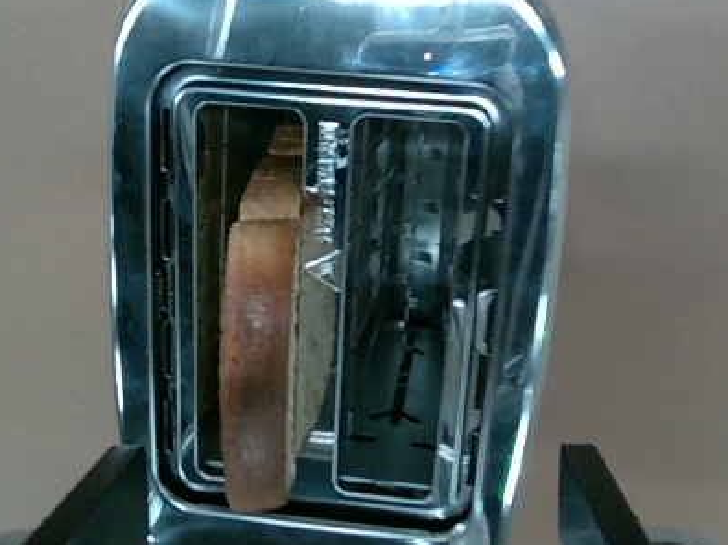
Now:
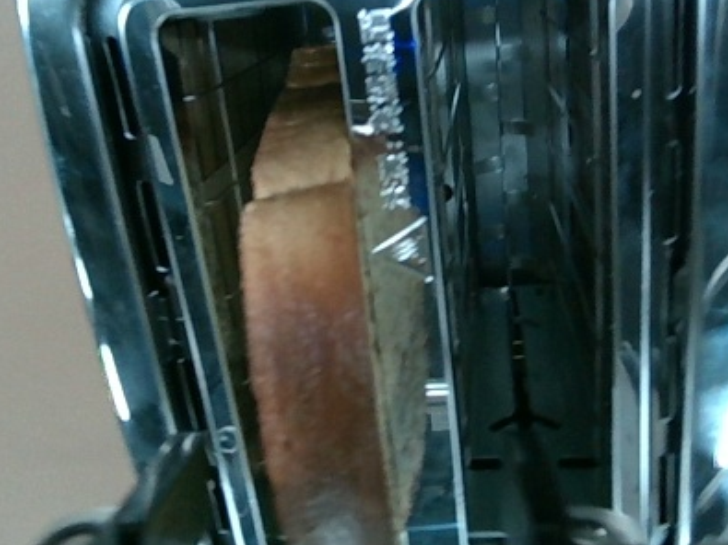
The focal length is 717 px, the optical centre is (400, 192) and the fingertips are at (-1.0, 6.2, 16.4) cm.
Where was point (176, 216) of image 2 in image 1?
[184, 224]
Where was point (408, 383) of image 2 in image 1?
[314, 364]
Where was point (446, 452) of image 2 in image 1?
[332, 414]
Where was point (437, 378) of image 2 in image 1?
[334, 364]
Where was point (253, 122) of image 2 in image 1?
[241, 170]
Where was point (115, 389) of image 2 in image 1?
[119, 334]
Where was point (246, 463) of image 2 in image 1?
[195, 400]
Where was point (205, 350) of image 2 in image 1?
[184, 316]
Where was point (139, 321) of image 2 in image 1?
[146, 288]
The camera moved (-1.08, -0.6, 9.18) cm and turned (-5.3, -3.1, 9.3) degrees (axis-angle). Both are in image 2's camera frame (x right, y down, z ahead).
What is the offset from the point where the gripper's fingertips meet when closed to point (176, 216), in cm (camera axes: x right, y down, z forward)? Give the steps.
Match in image 1: (184, 224)
Lens distortion: small
Without the rotation = (184, 224) rotated by (5.3, 3.1, -9.3) degrees = (228, 189)
Shift in x = 228 - 176 = 52 px
Pixels from centre = 228 - 400 = -172 px
Depth = (focal length * move right - pixels from centre * move ahead) / shift = (717 * (-1.08) - (-172) * 9.18) / 52 = (-774.36 - (-1578.96)) / 52 = 804.6 / 52 = 15.5 cm
Right of the camera = (x - centre x) * depth / focal length = (176 - 400) * 15.5 / 717 = -4.8 cm
Down from the camera = (y - centre y) * depth / focal length = (216 - 192) * 15.5 / 717 = 0.5 cm
From the fingertips = (right, down, depth) - fingertips = (-4.8, 0.5, 15.5) - (-1.0, 6.2, 16.4) = (-3.8, -5.7, -0.9) cm
If I closed now, would that point be between the fingertips? no
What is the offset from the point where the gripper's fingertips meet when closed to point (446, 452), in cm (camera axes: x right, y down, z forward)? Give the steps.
Match in image 1: (332, 414)
Lens distortion: small
Without the rotation = (332, 414) rotated by (5.3, 3.1, -9.3) degrees = (402, 348)
Shift in y = 348 - 452 = -104 px
Pixels from centre = 348 - 192 = 156 px
Depth = (focal length * move down - pixels from centre * move ahead) / shift = (717 * (-0.6) - 156 * 9.18) / (-104) = (-430.2 - 1432.08) / (-104) = -1862.28 / (-104) = 17.9 cm
Right of the camera = (x - centre x) * depth / focal length = (446 - 400) * 17.9 / 717 = 1.1 cm
Down from the camera = (y - centre y) * depth / focal length = (452 - 192) * 17.9 / 717 = 6.5 cm
From the fingertips = (right, down, depth) - fingertips = (1.1, 6.5, 17.9) - (-1.0, 6.2, 16.4) = (2.1, 0.3, 1.5) cm
If I closed now, would that point be between the fingertips? maybe
